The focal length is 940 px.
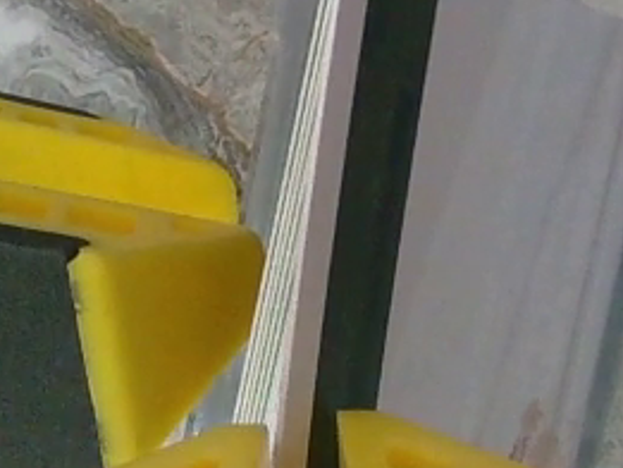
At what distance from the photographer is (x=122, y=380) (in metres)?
0.128

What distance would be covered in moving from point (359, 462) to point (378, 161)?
29 mm

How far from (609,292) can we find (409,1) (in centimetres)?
8.1

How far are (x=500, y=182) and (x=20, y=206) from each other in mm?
67

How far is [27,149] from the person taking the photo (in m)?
0.178

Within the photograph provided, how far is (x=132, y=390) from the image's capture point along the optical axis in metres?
0.129

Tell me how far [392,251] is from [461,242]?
1.6cm

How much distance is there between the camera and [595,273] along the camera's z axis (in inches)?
6.06

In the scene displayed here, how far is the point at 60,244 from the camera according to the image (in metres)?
0.122

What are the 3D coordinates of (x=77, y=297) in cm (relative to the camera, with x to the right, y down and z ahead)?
(-3.0, 0.8, 12.2)

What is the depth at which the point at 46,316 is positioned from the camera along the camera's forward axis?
0.402 feet

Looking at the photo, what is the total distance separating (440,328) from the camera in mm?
114

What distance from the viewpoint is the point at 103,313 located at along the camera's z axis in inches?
4.87

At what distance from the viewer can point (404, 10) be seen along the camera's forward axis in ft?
0.296

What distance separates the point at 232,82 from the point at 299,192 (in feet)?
0.386

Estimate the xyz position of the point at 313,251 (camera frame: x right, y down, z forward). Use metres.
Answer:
(0.000, 0.002, 0.091)

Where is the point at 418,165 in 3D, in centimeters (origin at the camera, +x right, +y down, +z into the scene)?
(1.2, -0.8, 10.1)

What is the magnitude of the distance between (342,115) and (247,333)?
2.72 inches
